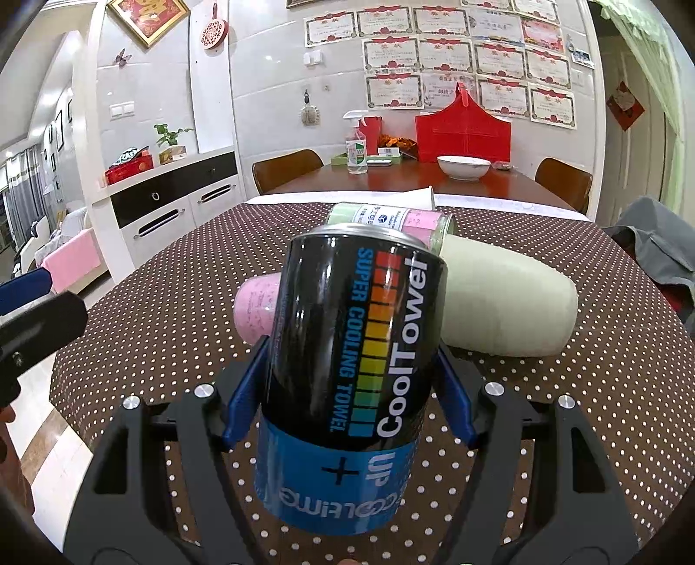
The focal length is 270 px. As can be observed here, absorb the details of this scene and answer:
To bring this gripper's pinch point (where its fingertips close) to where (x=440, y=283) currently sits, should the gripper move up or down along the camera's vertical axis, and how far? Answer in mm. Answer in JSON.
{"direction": "up", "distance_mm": 32}

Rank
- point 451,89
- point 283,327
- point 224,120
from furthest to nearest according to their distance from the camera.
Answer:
point 224,120 > point 451,89 > point 283,327

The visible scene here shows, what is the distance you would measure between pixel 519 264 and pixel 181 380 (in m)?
0.264

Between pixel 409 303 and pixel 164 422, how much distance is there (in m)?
0.085

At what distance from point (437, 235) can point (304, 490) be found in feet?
0.717

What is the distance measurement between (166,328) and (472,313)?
27.9cm

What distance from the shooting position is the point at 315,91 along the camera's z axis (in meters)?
1.188

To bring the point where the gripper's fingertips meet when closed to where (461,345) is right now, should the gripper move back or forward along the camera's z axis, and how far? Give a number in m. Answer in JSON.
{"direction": "forward", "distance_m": 0.035}

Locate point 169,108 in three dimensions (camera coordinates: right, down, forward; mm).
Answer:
(-1149, -1019, 1196)

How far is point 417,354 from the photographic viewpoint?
0.256ft

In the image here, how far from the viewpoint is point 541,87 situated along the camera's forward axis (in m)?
0.822

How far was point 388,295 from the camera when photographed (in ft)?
0.249

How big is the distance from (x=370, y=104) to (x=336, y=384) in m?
1.381

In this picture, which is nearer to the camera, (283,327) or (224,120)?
(283,327)

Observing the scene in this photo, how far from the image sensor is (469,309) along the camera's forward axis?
0.497 ft

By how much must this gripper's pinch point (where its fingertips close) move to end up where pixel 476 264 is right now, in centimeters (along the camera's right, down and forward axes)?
(7.8, -3.9, 2.5)

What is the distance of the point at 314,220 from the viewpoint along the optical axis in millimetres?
458

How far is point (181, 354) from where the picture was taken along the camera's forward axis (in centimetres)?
19.7

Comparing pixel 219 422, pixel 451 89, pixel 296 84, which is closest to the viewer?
pixel 219 422

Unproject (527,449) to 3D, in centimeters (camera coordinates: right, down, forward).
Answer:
(10.6, 10.7, 10.5)

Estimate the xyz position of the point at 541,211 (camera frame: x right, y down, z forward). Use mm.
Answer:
(399, -118, 444)

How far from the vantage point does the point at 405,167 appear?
0.891 meters

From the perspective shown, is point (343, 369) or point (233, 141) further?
point (233, 141)

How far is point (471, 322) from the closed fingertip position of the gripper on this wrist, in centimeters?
7.8

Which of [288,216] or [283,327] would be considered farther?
[288,216]

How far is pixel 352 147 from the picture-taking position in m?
0.811

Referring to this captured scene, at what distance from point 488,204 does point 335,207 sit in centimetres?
35.3
